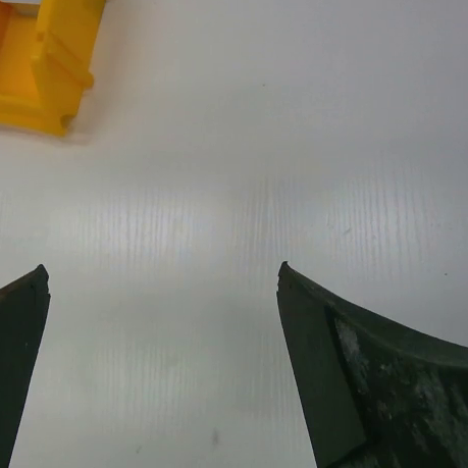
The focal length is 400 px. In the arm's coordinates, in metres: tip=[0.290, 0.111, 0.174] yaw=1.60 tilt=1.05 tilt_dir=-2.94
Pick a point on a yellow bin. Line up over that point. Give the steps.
Yellow bin: at (3, 50)
Spot straight below the gripper: (232, 281)
Gap right in the image: about -0.210 m
Gap up in the image: about 0.221 m
Image right, in the arm's axes = (cos(yaw), sin(yaw)) = (cos(1.60), sin(1.60)) = (-0.029, 1.000)
Image up, in the arm's axes = (-sin(yaw), cos(yaw)) = (-1.000, -0.029)
Move = gap right * image right + gap up * image up = -0.210 * (-0.029, 1.000) + 0.221 * (-1.000, -0.029) = (-0.215, -0.216) m
Target = tip + move = (0.290, 0.111) + (-0.215, -0.216) = (0.075, -0.105) m
Length of the move = sqrt((-0.215)^2 + (-0.216)^2) = 0.305 m
Lined up before moving (within 0.02 m)? 0.305 >= 0.02, so no
